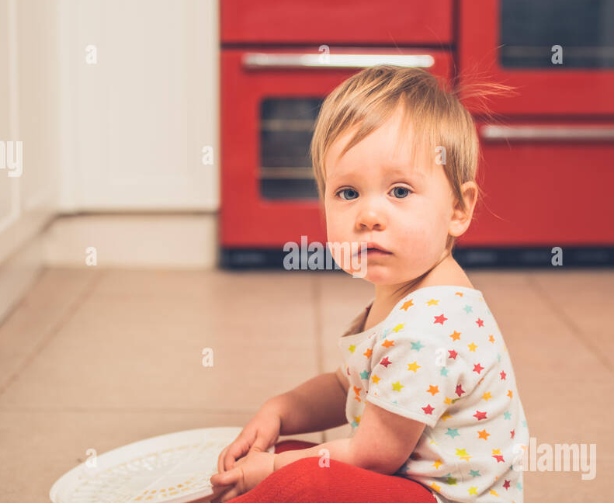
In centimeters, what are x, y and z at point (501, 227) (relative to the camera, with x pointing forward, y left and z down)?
(285, -48, -6)

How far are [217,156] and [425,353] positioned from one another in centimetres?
179

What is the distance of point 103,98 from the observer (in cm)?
284

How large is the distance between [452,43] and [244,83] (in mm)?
513

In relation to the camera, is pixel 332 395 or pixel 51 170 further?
pixel 51 170

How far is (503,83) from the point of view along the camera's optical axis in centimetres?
278

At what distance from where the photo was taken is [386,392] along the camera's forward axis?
1.12m

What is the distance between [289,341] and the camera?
2193mm

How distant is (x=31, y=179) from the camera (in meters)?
2.52

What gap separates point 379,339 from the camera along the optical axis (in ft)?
3.83

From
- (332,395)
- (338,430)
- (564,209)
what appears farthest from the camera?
(564,209)

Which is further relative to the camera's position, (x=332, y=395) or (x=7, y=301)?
(x=7, y=301)

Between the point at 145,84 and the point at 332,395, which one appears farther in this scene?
the point at 145,84

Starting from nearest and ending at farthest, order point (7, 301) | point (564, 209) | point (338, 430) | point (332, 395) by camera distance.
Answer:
point (332, 395) < point (338, 430) < point (7, 301) < point (564, 209)

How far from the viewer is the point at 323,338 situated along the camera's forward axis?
2222 millimetres

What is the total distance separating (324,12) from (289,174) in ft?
1.29

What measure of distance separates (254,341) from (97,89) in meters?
0.94

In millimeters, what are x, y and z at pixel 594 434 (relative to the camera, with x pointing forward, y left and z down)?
(1687, -422, 269)

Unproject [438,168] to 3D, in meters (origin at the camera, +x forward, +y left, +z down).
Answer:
(1.18, -0.13, -0.09)

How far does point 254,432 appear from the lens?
128 centimetres

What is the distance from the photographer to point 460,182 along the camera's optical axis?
1203mm

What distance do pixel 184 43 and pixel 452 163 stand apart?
173cm

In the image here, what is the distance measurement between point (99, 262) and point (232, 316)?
0.64m
